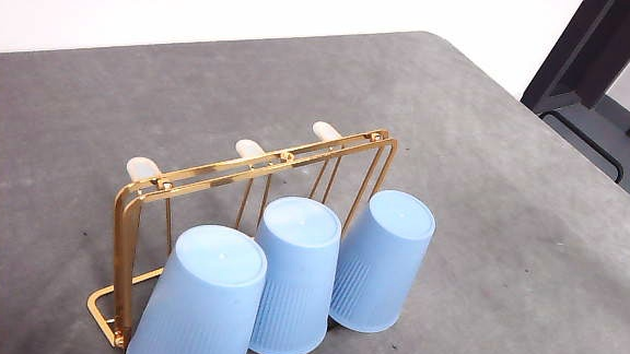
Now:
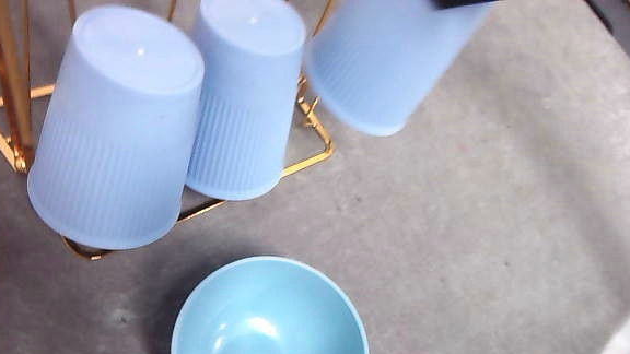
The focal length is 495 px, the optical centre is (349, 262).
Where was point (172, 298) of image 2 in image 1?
out of view
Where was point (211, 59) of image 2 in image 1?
[271, 255]
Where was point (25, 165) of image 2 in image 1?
[123, 342]
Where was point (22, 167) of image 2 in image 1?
[120, 343]
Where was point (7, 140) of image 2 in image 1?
[108, 321]
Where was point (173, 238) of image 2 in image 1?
out of view
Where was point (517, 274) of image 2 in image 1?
out of view
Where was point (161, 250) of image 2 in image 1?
out of view
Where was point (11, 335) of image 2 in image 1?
out of view
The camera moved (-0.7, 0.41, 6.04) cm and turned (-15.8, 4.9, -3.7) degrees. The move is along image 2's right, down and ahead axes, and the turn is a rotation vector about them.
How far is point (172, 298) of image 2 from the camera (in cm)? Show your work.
Same point in image 1: out of view, so can't triangulate
Estimated depth ≈ 33.9 cm
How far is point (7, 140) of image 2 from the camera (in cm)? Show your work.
Same point in image 1: (108, 321)
Lens distortion: small
With the camera's turn undone = (108, 321) rotated by (15.8, -4.9, 3.7) degrees = (51, 165)
Disparity in x = 51 − 7 = 44 px
Pixels from centre = 51 − 349 = -298 px
Depth = (focal length × move right − pixels from centre × move ahead) ÷ disparity = (495 × (-0.7) − (-298) × 6.04) ÷ 44 = (-346.5 − (-1799.92)) ÷ 44 = 1453.42 ÷ 44 = 33.0 cm
